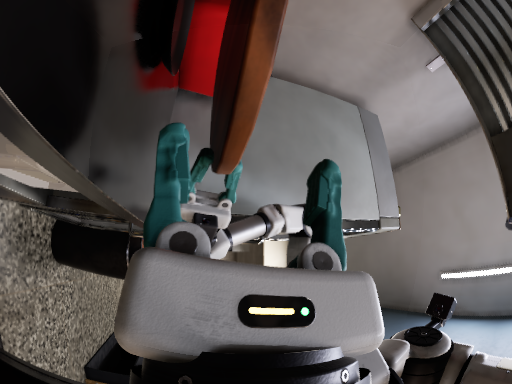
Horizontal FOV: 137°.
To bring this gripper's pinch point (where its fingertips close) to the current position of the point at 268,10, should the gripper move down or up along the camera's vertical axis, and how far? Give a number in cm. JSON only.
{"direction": "up", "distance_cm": 6.9}

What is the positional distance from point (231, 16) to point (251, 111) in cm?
13.7

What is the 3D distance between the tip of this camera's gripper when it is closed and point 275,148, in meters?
0.646

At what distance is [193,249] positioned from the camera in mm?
63

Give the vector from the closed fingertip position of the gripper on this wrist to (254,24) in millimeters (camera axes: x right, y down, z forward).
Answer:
(1, -62, -37)

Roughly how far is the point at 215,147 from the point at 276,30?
14.8cm

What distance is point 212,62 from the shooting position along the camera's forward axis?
52.9 cm

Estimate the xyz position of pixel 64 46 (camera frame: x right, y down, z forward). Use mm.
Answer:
(-107, -81, 64)

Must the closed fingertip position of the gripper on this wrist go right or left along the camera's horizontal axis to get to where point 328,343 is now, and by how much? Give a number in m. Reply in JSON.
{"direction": "right", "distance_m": 0.019}

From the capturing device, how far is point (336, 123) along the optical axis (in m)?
0.900

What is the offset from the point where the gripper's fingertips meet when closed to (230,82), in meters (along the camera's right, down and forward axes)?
(-0.016, -0.054, 0.012)

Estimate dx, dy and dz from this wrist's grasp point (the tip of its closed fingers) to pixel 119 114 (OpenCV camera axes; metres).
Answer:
(-0.145, -0.061, 0.065)

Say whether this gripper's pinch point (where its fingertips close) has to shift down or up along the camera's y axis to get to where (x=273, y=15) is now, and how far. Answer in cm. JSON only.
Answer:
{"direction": "up", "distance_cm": 6.8}

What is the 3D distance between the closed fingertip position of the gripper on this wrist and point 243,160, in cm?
58.2

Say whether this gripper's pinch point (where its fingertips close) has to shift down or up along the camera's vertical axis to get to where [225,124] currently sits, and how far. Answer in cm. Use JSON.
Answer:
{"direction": "up", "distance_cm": 2.7}

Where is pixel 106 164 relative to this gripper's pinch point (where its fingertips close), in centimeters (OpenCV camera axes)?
(-14.6, -0.5, 5.3)

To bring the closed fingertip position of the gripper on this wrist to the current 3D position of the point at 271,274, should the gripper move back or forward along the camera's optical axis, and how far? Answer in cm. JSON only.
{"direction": "back", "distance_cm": 7.1}

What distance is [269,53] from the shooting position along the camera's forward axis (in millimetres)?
96

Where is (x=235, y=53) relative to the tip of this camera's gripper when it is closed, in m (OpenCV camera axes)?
(-0.012, -0.070, -0.001)
